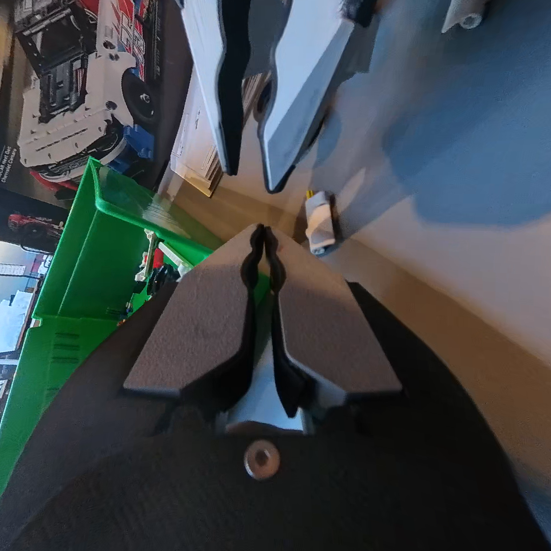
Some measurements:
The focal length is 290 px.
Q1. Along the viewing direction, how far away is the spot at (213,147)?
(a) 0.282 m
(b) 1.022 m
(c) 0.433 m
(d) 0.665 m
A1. a

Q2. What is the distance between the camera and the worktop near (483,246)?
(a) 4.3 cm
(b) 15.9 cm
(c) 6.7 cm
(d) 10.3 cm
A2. d

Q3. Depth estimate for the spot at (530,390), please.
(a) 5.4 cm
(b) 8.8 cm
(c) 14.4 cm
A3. b

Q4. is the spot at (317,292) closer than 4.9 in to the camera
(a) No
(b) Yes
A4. b

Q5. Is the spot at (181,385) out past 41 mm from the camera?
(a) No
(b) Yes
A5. b

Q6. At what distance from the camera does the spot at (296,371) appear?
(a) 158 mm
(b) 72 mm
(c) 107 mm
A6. b

